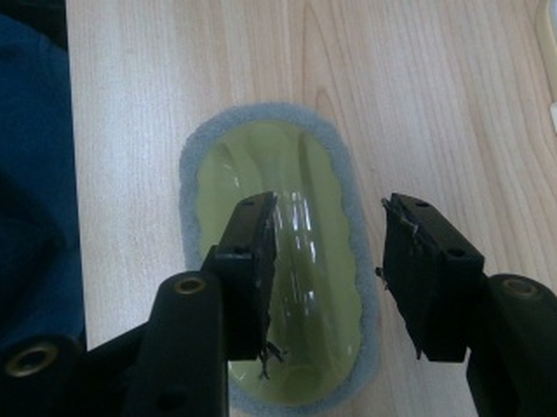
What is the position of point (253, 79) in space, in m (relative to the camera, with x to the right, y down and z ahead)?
(-0.013, -0.067, 0.196)

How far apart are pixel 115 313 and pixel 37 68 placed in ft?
0.501

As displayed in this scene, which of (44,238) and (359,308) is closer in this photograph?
(359,308)

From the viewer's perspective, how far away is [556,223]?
0.191 metres

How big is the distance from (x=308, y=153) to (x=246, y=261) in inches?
3.59

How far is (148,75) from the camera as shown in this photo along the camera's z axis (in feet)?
0.638

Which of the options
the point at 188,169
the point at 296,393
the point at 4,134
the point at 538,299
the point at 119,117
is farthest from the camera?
the point at 4,134

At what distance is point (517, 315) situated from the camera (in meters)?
0.062

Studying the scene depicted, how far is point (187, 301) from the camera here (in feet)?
0.226

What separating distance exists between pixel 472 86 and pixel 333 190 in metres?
0.108

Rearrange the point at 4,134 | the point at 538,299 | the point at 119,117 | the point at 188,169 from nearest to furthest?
the point at 538,299
the point at 188,169
the point at 119,117
the point at 4,134

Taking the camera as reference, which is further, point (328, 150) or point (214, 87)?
point (214, 87)

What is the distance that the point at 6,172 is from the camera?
22.5cm

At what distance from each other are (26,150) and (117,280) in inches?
4.33

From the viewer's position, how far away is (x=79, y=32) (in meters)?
0.196

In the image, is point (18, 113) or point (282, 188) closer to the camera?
point (282, 188)

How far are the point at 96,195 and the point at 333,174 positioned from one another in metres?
0.113

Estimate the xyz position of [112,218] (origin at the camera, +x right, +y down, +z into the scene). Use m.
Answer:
(-0.079, 0.005, 0.184)

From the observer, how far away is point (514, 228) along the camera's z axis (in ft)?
0.624

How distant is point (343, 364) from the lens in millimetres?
147

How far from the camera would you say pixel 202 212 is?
16.1 centimetres

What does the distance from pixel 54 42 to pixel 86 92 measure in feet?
0.199

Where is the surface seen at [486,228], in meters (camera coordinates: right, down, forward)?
(0.107, 0.010, 0.190)
